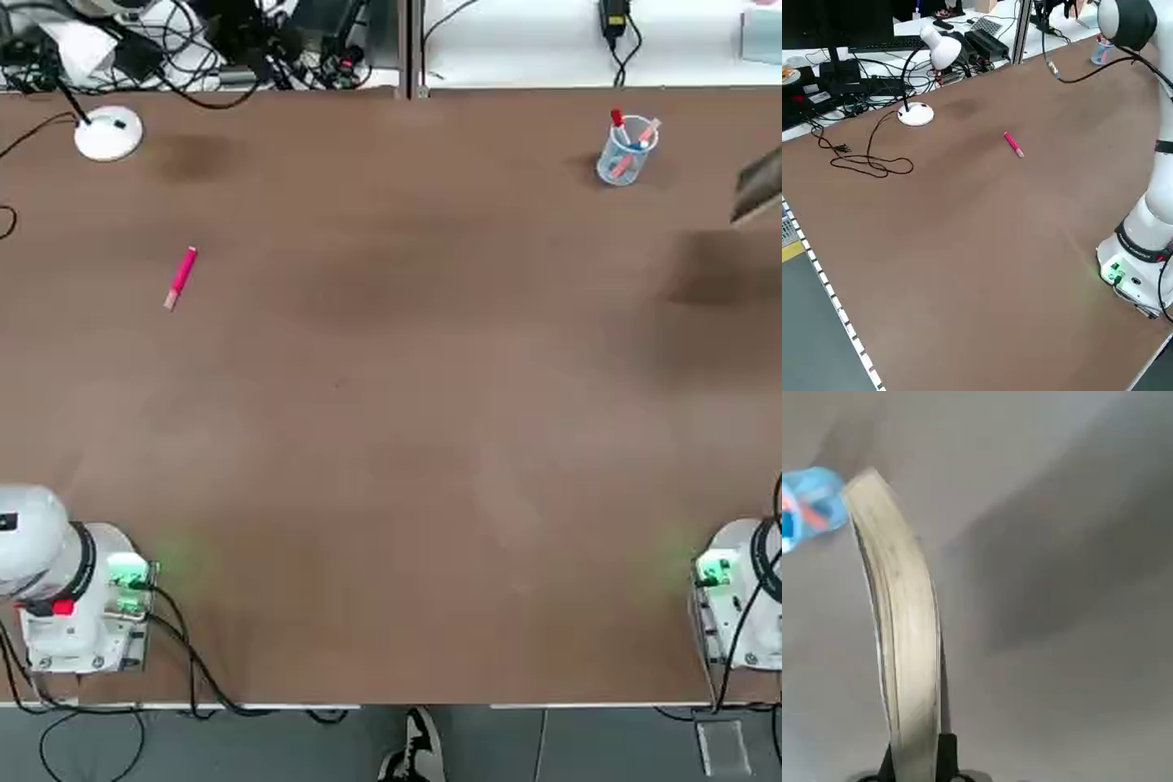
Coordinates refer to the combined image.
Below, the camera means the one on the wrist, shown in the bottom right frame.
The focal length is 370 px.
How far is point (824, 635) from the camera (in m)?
0.620
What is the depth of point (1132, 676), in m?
0.436
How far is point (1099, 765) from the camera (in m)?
0.519
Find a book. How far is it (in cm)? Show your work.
Location: (898, 647)
Edge pixels: (878, 660), (942, 650)
Size in pixels = sqrt((942 - 878)^2 + (660 - 650)^2) = 65 px
True size ≈ 2.3 cm
Distance = focal length * true size / size in pixels = 370 * 2.3 / 65 = 13.1 cm
